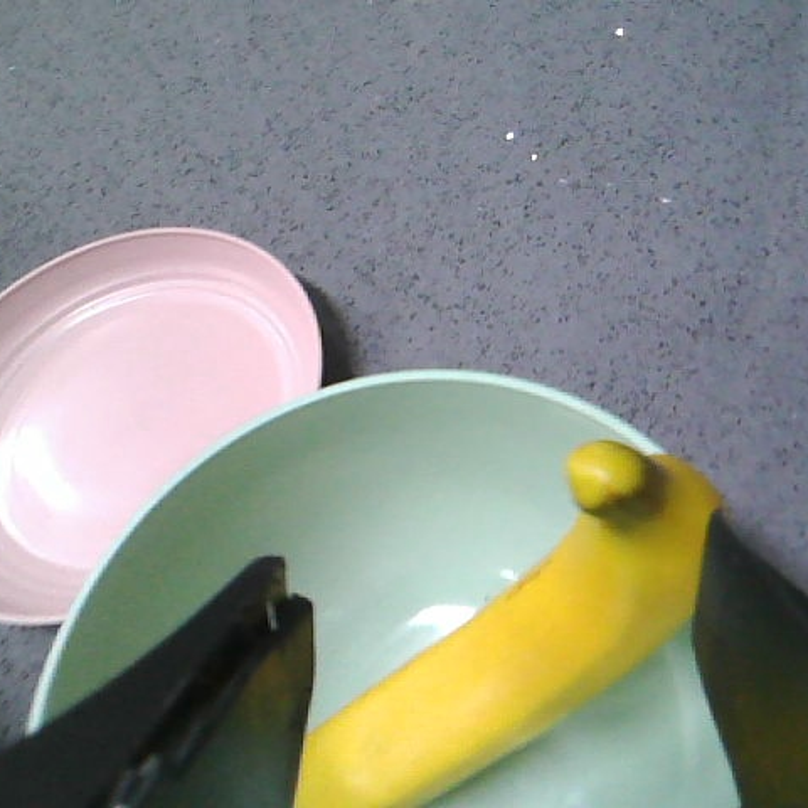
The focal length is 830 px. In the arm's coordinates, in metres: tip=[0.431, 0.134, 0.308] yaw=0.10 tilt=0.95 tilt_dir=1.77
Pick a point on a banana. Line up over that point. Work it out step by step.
Banana: pixel (537, 648)
Where the gripper would land: (584, 794)
Gap right in the picture ≈ -0.006 m
Gap up in the picture ≈ 0.027 m
Picture right, in the arm's axes = (cos(yaw), sin(yaw)) = (cos(0.10), sin(0.10)) = (0.995, 0.100)
Picture up, in the arm's axes = (-sin(yaw), cos(yaw)) = (-0.100, 0.995)
Move = gap right * picture right + gap up * picture up = -0.006 * (0.995, 0.100) + 0.027 * (-0.100, 0.995) = (-0.009, 0.026) m
New position = tip + move = (0.431, 0.134) + (-0.009, 0.026) = (0.422, 0.160) m
Distance to move = sqrt((-0.009)^2 + 0.026^2) = 0.028 m
Lined up before moving (within 0.02 m)? 0.028 >= 0.02, so no
